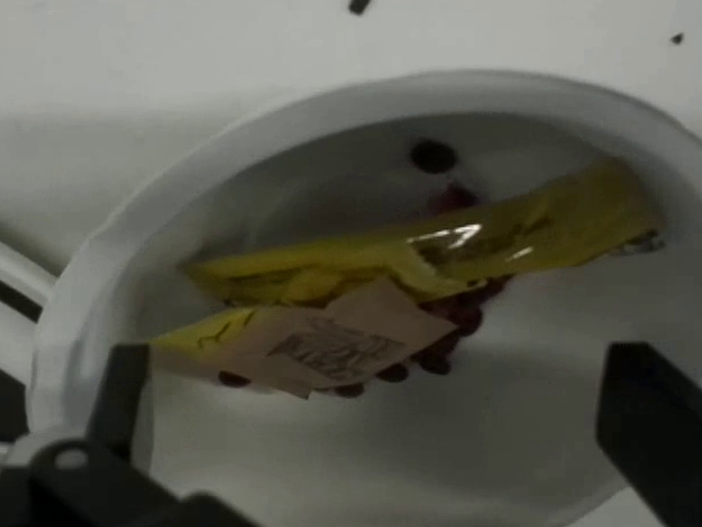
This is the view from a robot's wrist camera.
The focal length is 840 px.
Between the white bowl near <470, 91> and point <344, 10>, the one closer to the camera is the white bowl near <470, 91>.
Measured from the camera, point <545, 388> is 23.6 cm away.
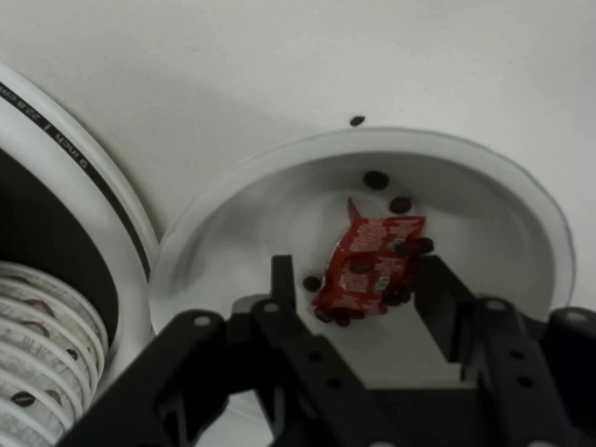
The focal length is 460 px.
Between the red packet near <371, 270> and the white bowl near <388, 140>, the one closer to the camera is the white bowl.
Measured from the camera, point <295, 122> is 18.3 cm away.
